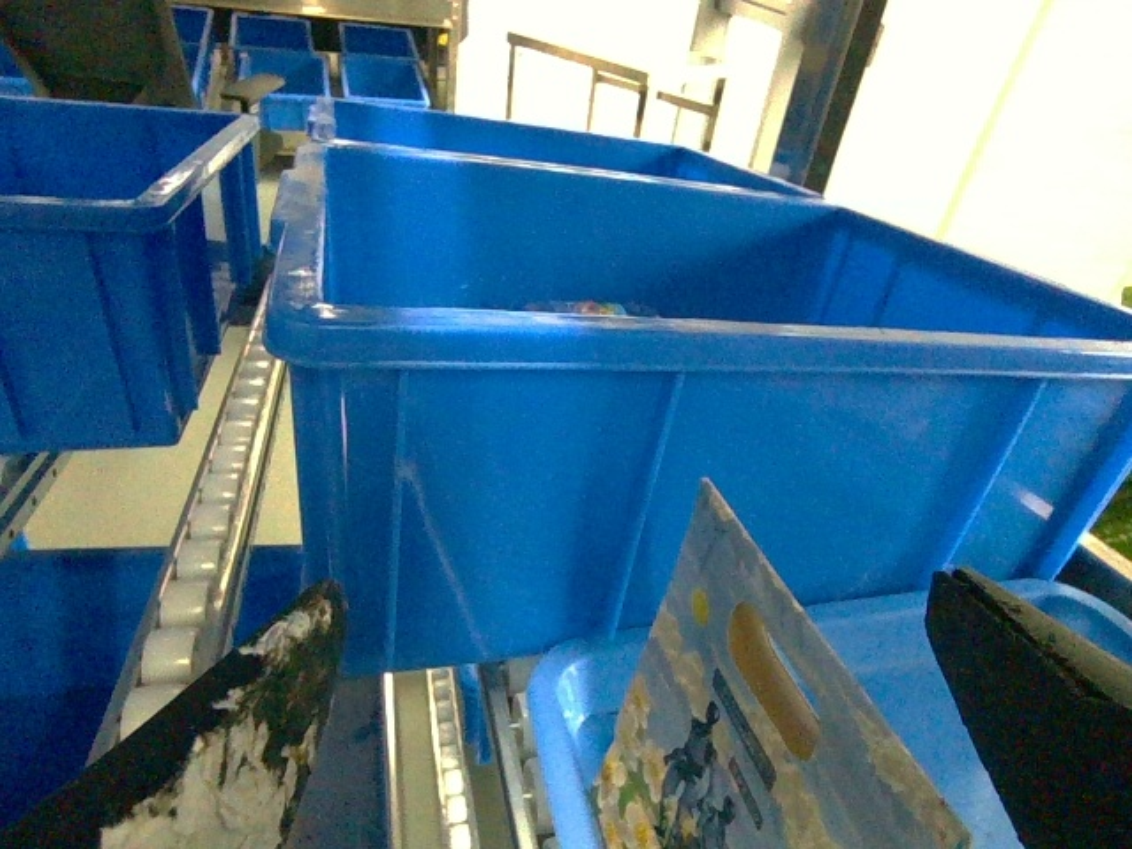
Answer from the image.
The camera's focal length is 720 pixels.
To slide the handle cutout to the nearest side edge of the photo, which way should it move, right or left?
right
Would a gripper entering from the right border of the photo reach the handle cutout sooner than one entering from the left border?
yes
